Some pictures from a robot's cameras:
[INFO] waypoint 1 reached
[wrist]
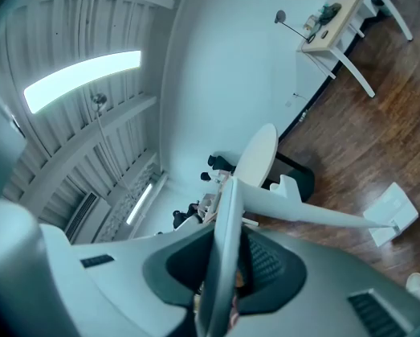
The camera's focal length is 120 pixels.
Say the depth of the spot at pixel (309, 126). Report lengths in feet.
4.6

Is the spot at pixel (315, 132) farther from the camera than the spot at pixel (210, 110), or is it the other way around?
spot at pixel (210, 110)

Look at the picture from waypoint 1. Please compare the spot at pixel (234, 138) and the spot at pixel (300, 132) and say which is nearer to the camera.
spot at pixel (300, 132)

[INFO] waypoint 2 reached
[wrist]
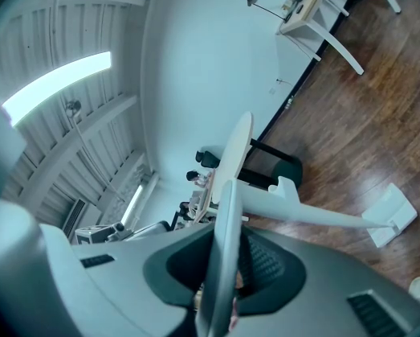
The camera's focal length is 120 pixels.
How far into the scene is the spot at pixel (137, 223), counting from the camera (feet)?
12.7

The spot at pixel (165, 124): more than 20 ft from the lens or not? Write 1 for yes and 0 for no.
0

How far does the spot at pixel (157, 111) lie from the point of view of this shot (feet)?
7.7

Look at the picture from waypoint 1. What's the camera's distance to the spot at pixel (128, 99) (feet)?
6.1

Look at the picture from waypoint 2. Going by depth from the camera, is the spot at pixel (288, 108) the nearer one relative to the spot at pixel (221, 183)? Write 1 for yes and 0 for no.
0

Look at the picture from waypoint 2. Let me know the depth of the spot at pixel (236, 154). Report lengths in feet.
3.0

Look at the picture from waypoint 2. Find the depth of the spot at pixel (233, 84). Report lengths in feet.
5.4

